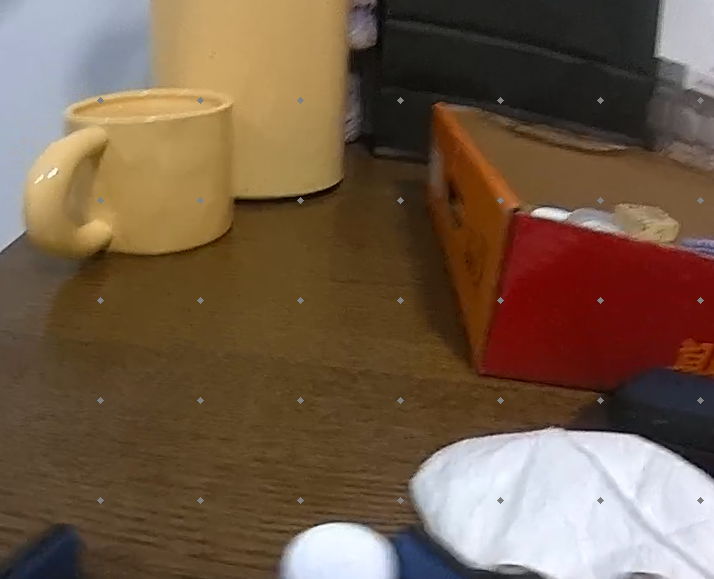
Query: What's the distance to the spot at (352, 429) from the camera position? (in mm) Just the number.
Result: 213
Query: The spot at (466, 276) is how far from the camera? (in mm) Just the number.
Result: 291
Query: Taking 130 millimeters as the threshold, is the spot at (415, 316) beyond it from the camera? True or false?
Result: True.
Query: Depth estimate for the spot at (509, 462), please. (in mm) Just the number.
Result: 167
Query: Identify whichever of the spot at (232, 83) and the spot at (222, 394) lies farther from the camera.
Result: spot at (232, 83)
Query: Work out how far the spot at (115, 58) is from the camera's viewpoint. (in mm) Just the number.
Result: 634
